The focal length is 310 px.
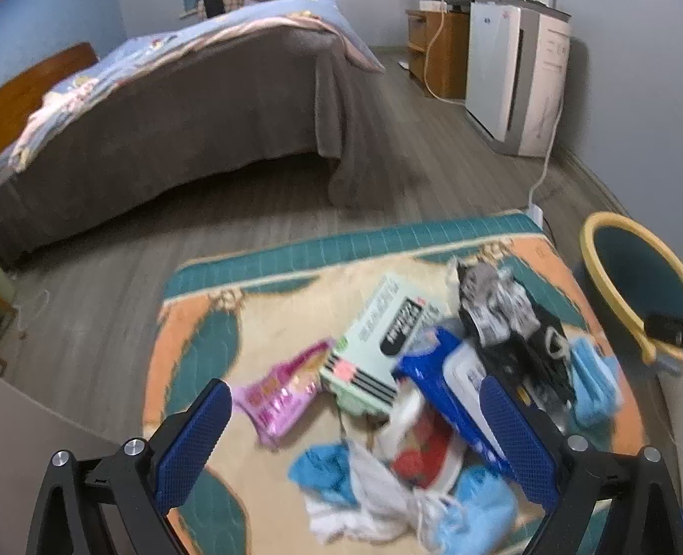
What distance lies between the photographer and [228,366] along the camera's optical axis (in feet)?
0.962

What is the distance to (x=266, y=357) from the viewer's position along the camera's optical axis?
297 mm

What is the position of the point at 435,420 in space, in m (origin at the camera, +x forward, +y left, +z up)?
(0.197, -0.067, -0.102)

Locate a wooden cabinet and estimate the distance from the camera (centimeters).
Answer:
[437,47], 114.6 centimeters

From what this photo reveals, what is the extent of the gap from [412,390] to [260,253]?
257 mm

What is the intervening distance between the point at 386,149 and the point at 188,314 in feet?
2.960

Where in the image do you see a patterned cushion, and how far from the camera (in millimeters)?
[196, 324], 324 millimeters

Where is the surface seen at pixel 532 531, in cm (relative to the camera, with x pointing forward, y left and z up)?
(15.1, -15.5, -20.7)

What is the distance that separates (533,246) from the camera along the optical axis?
1.118ft

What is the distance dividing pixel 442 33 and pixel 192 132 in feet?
4.026

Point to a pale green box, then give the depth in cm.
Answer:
(382, 339), 26.4 cm

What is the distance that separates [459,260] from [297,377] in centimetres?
22.2

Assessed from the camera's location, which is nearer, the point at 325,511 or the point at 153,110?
the point at 325,511

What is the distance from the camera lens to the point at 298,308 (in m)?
0.329

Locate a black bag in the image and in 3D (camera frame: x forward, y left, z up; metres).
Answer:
[518, 334], at (0.190, -0.124, -0.039)

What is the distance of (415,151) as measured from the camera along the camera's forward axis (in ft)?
3.221

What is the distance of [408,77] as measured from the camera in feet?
5.581

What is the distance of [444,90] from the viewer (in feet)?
4.376

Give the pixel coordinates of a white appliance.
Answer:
(518,77)

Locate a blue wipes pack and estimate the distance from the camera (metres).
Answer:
(453, 379), 0.194 metres

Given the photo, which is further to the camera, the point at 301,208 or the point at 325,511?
the point at 301,208

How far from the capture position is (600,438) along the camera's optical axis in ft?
0.596

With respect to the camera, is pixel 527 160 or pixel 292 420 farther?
pixel 527 160
